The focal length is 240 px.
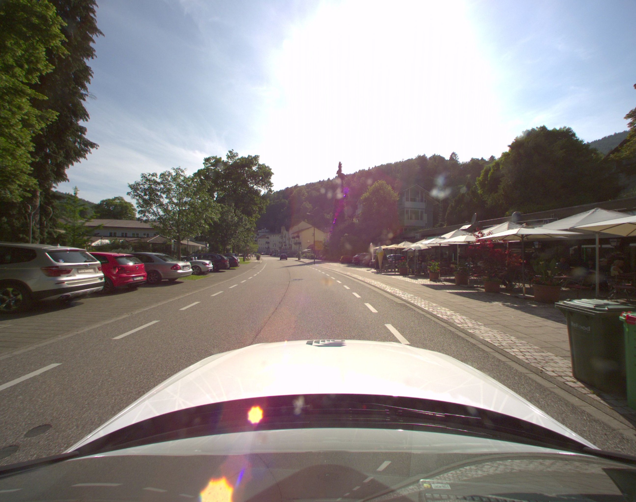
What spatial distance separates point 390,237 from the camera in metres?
34.9

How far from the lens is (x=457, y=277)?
11148 millimetres

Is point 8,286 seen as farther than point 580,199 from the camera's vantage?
No

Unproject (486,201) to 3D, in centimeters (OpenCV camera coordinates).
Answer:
(2436, -711, 3528)

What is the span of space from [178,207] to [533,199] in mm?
37261

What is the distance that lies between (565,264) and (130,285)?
18780 millimetres

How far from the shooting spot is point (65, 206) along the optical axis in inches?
1021

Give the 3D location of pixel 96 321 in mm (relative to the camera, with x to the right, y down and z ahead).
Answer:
(-5072, 1600, 5339)

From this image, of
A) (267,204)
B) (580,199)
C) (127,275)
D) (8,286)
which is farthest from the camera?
(267,204)

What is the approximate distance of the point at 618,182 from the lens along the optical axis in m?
30.0

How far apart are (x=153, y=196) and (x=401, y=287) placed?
14.1m

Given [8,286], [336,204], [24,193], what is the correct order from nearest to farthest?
[8,286] < [24,193] < [336,204]

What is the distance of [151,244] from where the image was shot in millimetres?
50414

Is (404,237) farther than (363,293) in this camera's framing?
Yes

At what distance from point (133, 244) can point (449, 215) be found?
5363 cm

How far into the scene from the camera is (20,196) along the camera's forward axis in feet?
38.1

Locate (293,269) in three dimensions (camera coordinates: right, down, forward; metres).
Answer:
(-2.76, 1.90, 22.96)

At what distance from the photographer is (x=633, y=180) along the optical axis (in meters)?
28.9

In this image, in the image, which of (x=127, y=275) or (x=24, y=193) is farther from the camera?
(x=24, y=193)

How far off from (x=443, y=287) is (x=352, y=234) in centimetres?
3531

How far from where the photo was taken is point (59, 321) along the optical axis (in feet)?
17.1

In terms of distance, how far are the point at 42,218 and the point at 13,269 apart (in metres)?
19.1

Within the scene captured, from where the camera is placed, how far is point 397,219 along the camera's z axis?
38.6 meters
